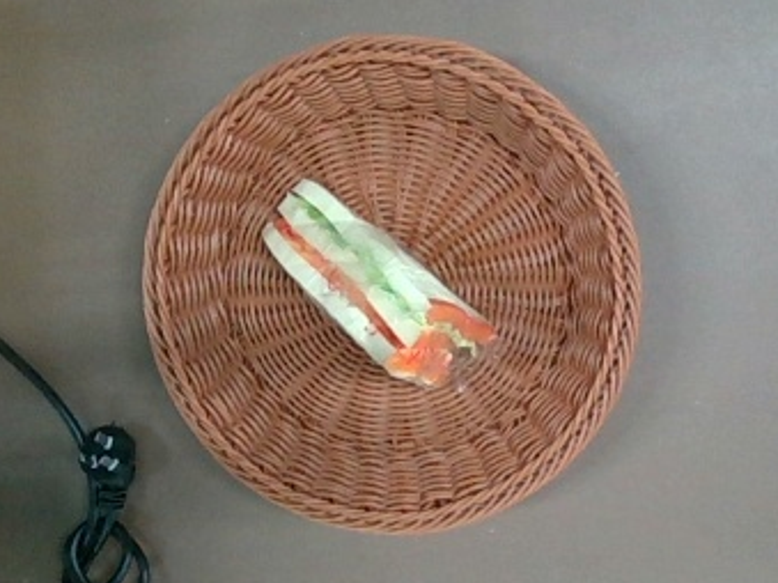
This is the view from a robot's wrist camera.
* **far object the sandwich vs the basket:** The basket.
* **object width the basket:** 29.0 cm.
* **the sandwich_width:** 5.3 cm.
